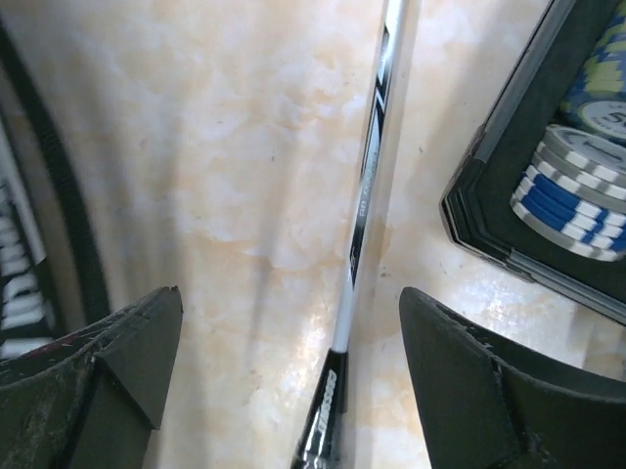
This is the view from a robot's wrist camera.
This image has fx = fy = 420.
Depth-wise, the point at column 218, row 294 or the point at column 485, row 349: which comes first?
the point at column 485, row 349
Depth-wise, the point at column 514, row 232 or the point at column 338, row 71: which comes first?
the point at column 514, row 232
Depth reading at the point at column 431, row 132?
7.8 inches
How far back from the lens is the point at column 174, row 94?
8.7 inches
